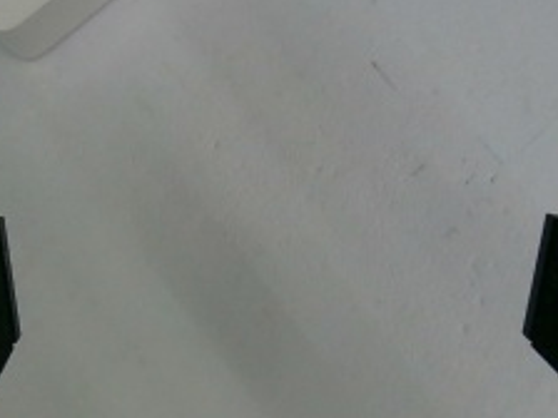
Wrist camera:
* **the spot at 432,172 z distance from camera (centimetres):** 22.1
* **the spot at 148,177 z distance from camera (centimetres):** 20.3
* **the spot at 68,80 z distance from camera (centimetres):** 20.0
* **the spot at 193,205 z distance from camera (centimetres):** 20.5
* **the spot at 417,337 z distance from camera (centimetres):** 21.7
